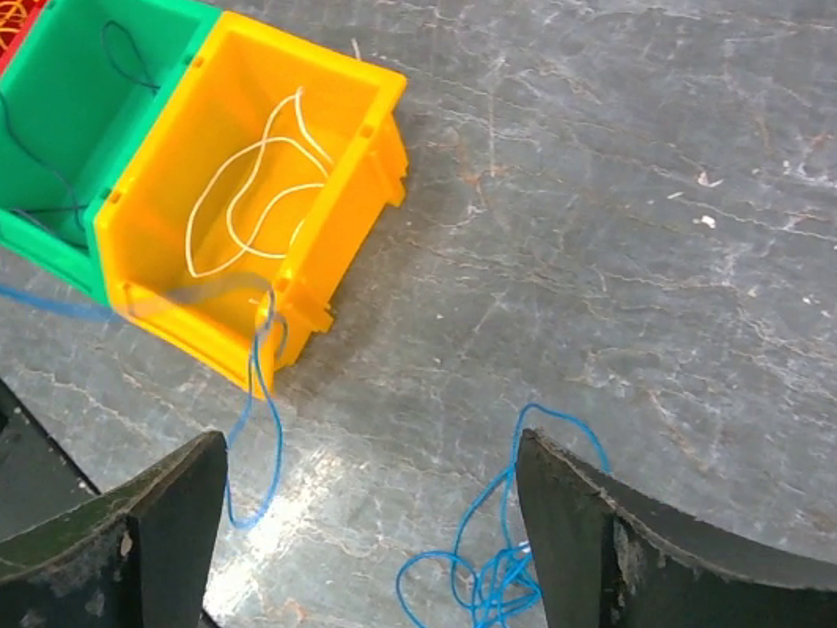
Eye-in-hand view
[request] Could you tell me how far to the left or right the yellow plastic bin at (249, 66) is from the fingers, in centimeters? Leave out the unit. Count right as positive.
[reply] -6.9
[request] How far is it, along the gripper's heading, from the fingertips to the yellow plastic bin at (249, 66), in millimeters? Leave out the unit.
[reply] 284
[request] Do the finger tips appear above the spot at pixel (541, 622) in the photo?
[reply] yes
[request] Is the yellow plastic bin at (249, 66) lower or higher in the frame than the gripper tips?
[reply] higher
